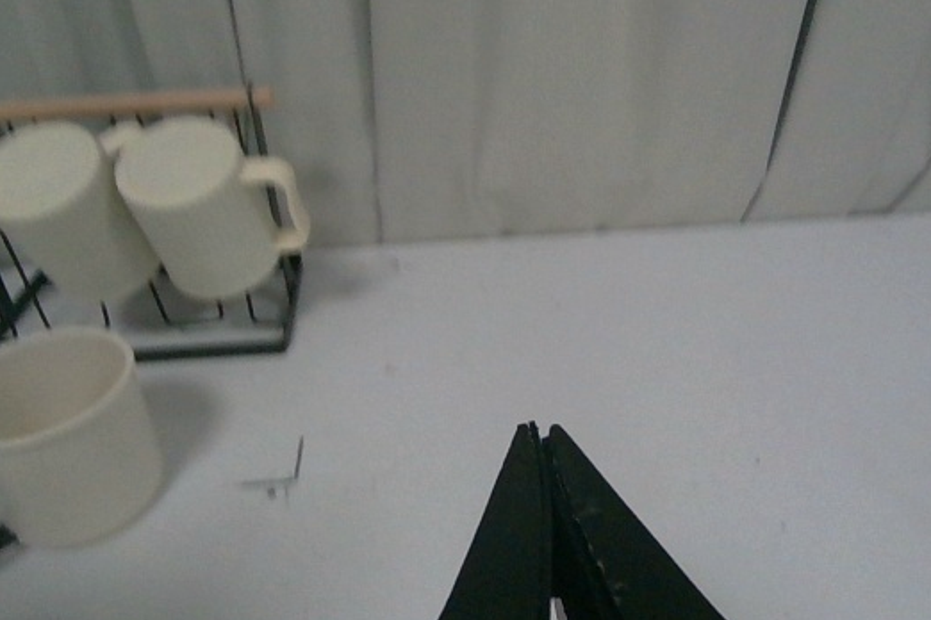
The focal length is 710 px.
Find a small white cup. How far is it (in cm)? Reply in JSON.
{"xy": [43, 182], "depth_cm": 40.5}
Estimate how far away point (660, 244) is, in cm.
63.4
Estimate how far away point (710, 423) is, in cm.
44.9
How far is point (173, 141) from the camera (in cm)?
42.7
